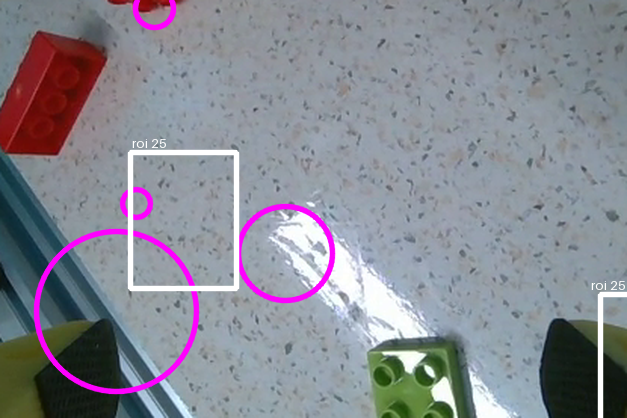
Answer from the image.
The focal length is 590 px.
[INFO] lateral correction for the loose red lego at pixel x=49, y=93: left
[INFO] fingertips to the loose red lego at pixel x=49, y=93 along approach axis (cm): 21
